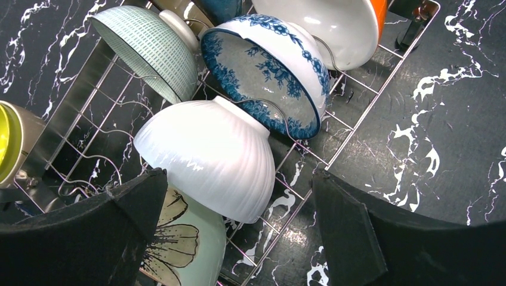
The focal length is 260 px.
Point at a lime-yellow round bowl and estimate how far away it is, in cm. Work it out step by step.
Location: (11, 153)
Edge pixels: (11, 108), (11, 171)
Span in the image = 171 - 108 = 63 px
Actual span ~ 7.8 cm
Distance = focal length * actual span / span in the image = 260 * 7.8 / 63 = 32.2 cm
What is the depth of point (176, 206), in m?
0.18
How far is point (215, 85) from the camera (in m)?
0.32
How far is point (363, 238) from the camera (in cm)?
8.5
